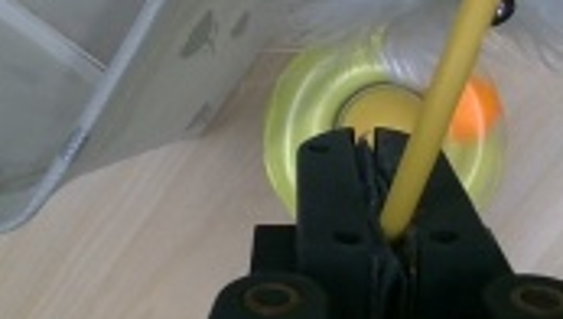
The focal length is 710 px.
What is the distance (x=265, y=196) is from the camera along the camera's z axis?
0.391 metres

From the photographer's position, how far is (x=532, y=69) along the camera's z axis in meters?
0.355

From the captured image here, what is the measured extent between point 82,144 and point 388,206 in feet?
0.396

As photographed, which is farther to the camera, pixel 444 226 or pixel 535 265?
pixel 535 265

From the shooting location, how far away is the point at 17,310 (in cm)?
43.2

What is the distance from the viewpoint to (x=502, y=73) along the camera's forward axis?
0.358 m

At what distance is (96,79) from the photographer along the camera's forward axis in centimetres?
38.8

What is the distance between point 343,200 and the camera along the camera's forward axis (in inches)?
4.00

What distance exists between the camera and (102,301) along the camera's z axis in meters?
0.420

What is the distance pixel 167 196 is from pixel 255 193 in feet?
0.167

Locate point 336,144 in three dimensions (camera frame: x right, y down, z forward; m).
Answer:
(0.011, -0.003, 0.137)

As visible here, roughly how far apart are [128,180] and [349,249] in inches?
13.08

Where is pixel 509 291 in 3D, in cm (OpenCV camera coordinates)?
(2.4, 1.4, 7.5)

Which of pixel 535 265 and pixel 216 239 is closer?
pixel 535 265

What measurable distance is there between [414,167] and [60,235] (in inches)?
14.08

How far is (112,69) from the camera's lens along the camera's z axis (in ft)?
0.616

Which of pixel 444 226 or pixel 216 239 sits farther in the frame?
pixel 216 239

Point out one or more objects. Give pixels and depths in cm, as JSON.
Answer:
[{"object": "thin yellow stem", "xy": [444, 89], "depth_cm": 9.4}]
